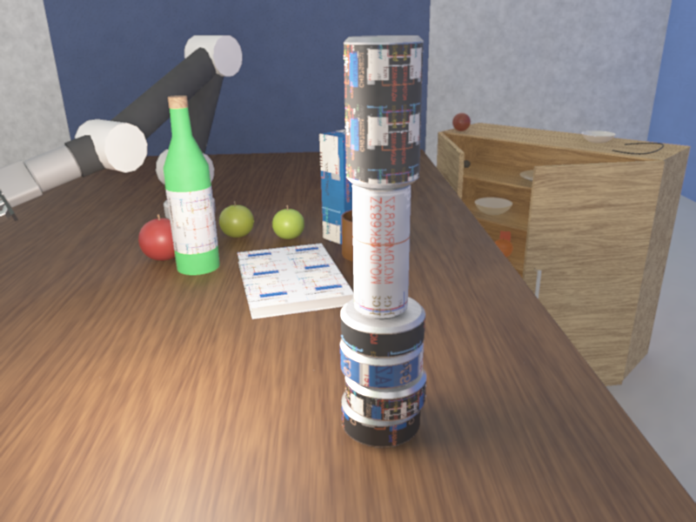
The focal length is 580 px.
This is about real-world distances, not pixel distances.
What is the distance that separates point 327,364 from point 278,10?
1427 mm

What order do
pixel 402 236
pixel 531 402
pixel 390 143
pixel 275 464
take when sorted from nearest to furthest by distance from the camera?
1. pixel 390 143
2. pixel 402 236
3. pixel 275 464
4. pixel 531 402

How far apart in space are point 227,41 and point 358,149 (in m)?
0.92

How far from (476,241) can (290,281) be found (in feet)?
1.36

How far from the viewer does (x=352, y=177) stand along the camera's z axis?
50.8 centimetres

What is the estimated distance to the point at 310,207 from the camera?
1.39 meters

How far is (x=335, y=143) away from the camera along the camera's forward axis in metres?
1.08

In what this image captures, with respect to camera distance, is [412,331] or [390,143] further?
[412,331]

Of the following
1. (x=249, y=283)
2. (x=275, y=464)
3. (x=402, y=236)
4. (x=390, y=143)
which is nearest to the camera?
(x=390, y=143)

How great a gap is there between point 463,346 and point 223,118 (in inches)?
55.98

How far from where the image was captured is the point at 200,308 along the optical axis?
903mm

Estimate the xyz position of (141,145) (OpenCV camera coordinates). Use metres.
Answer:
(-0.380, -0.212, 1.065)

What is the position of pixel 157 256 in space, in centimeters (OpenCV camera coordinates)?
(-34.9, -0.9, 105.9)

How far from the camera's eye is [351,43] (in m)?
0.47

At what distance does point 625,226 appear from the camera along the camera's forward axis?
1675 millimetres

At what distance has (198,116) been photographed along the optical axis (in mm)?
1280

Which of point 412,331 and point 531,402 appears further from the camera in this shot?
point 531,402

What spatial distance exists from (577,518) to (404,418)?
0.18 metres

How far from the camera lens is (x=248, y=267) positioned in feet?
3.29

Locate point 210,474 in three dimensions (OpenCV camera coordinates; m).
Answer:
(-0.134, 0.209, 0.568)

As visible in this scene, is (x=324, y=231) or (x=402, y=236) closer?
(x=402, y=236)

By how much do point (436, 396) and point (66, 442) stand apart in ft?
1.34

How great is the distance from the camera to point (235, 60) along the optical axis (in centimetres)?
130.4
